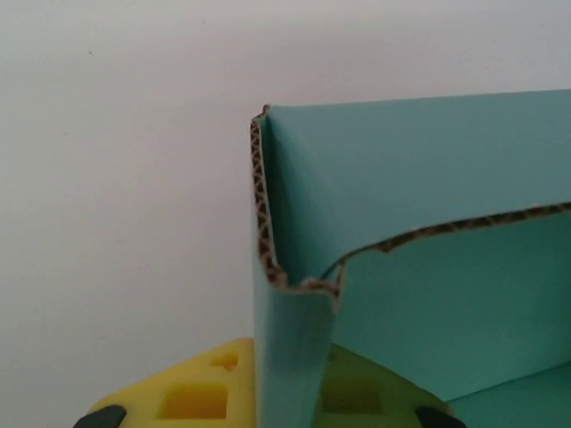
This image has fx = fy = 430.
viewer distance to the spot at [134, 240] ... 9 inches.
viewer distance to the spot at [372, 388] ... 3 inches.
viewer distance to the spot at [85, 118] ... 10 inches.
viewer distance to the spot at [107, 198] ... 9 inches.
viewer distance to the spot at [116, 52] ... 11 inches.
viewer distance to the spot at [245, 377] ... 3 inches.
